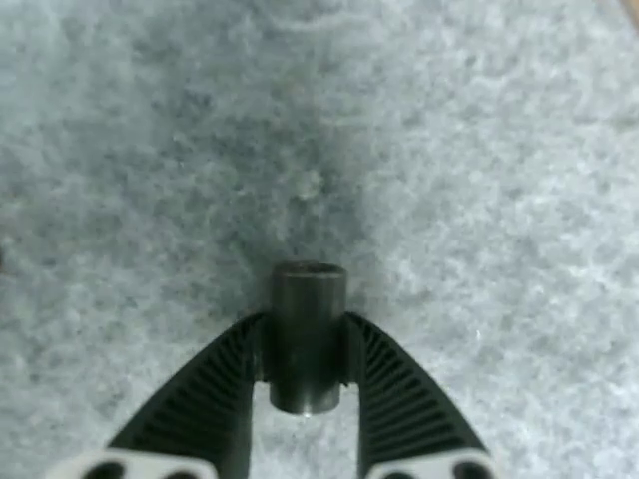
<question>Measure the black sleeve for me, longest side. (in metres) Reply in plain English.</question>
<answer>Around 0.038 meters long.</answer>
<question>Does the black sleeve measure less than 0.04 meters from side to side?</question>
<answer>Yes.</answer>
